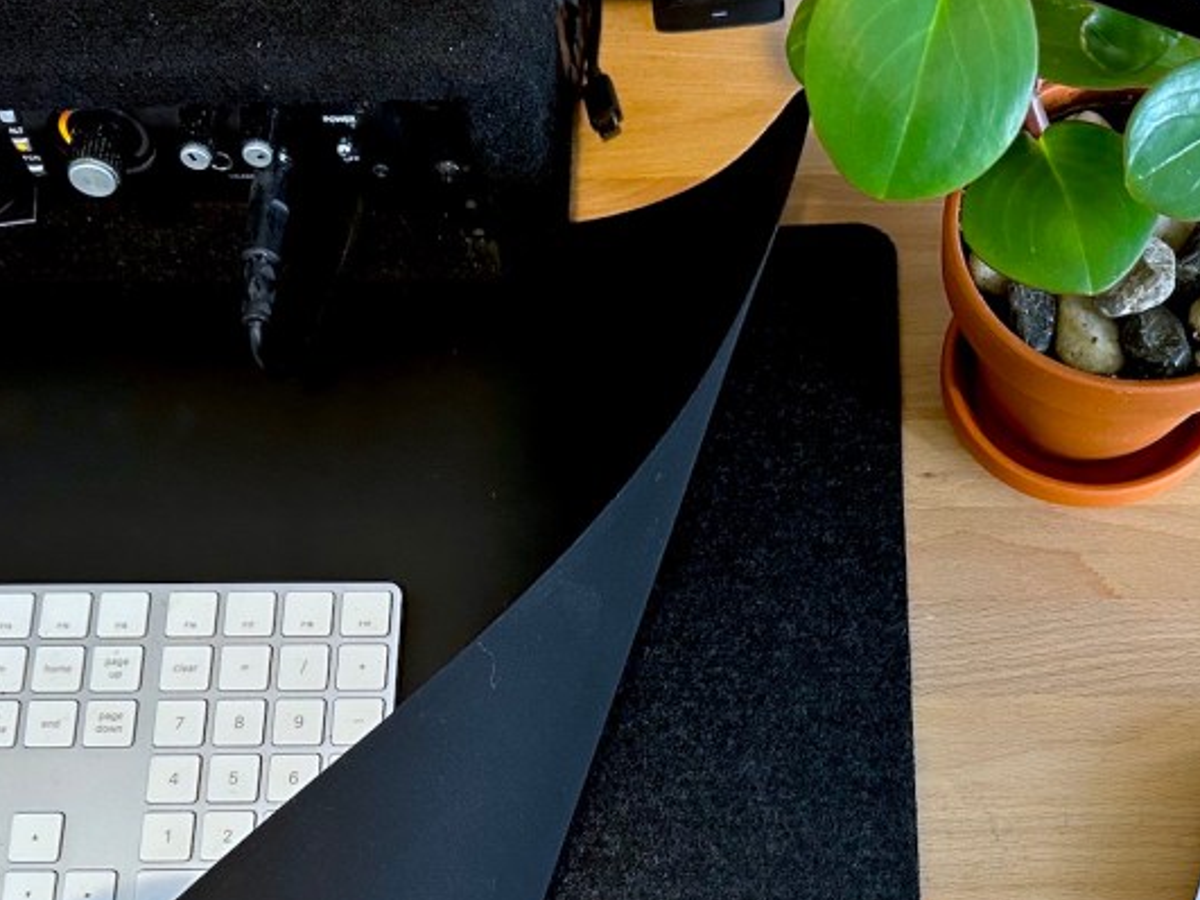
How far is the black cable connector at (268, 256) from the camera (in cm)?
58.5
